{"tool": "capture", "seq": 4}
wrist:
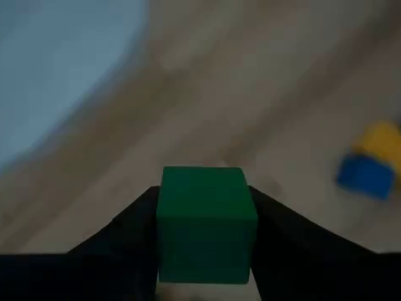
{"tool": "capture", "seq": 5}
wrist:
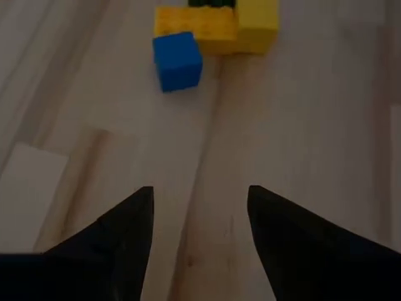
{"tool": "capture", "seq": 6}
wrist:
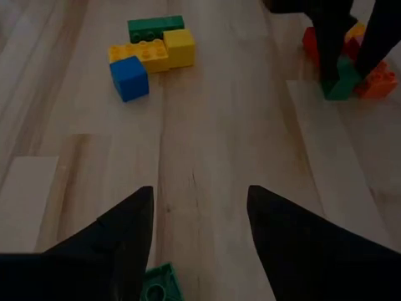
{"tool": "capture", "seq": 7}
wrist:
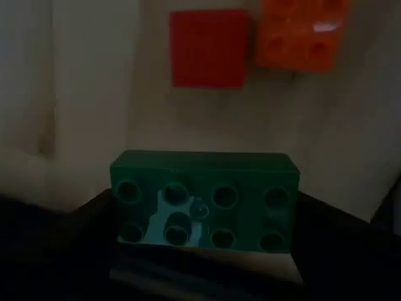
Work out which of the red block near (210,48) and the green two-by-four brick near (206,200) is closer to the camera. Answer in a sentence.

Looking at the red block near (210,48) and the green two-by-four brick near (206,200), the camera sits closer to the green two-by-four brick.

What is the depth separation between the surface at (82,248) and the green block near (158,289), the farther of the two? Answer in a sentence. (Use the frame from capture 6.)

Relative to the camera, the green block near (158,289) is deeper than the surface at (82,248) by 4.4 in.

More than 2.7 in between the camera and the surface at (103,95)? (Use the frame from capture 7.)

yes

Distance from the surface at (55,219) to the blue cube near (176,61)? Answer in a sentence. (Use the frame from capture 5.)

The blue cube near (176,61) and the surface at (55,219) sit about 5.4 in from each other.

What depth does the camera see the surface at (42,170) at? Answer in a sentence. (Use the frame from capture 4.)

The estimated depth of the surface at (42,170) from the camera is 10.8 in.

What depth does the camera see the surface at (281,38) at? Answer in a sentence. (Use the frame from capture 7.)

Looking through the camera, the surface at (281,38) is about 4.4 in away.

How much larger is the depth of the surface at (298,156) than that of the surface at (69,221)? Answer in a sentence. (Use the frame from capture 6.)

The camera's distance to the surface at (298,156) is greater than its distance to the surface at (69,221) by 2.0 in.

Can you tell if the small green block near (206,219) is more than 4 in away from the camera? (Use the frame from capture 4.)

no

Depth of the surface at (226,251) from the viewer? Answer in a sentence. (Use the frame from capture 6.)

The surface at (226,251) appears at a camera distance of 8.2 in.

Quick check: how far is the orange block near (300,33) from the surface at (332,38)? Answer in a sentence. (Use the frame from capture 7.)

Measured point to point, the orange block near (300,33) and the surface at (332,38) are 0.5 in apart.

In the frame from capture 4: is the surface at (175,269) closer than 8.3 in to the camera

yes

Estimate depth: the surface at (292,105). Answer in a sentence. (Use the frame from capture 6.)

From where the picture was taken, the surface at (292,105) is about 11.6 in away.

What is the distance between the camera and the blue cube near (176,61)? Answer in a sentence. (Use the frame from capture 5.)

From the lens, the blue cube near (176,61) is about 7.4 in away.

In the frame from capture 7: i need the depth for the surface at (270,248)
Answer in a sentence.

The photo places the surface at (270,248) at a depth of 3.6 in.

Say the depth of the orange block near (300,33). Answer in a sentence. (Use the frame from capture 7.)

The estimated depth of the orange block near (300,33) from the camera is 4.3 in.

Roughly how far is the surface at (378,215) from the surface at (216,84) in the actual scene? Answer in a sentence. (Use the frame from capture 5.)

The direct distance between the surface at (378,215) and the surface at (216,84) works out to 5.9 in.

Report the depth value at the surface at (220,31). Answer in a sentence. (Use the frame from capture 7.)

Looking through the camera, the surface at (220,31) is about 4.3 in away.

